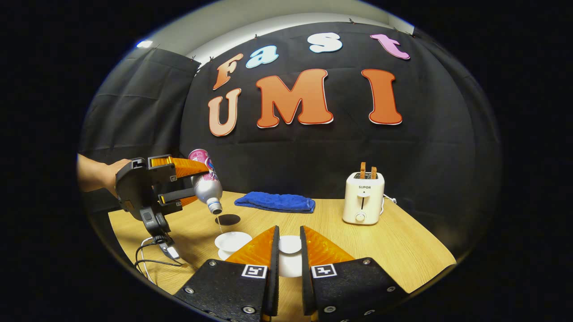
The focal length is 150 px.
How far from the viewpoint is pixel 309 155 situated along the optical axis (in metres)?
0.639

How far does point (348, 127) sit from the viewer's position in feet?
1.761

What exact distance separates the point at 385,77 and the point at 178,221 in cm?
108.9

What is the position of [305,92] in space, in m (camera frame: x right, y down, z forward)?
(0.081, -0.382, 0.582)

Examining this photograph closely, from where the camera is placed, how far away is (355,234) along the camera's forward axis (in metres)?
0.330

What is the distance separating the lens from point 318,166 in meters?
0.632

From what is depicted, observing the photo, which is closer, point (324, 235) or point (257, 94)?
point (324, 235)

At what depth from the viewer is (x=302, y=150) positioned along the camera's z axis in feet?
2.120

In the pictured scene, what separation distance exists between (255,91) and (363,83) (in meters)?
0.579

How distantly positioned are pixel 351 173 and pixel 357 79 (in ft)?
1.580

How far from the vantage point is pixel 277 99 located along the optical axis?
65.4 centimetres

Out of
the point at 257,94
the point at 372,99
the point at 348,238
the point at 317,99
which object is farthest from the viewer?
the point at 257,94

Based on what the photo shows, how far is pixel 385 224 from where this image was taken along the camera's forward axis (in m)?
0.340

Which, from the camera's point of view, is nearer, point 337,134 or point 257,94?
point 337,134

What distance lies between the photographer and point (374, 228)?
33.5 cm

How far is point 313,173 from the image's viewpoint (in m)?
0.649

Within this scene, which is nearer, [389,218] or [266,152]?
[389,218]

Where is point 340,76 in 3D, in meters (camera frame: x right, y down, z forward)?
(0.238, -0.453, 0.494)

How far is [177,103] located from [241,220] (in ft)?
4.370

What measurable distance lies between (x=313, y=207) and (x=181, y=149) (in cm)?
118.5

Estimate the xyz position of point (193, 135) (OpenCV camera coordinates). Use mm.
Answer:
(-768, -269, 957)

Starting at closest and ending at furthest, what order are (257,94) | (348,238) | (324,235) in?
(348,238)
(324,235)
(257,94)

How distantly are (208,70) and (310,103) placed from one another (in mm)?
1193
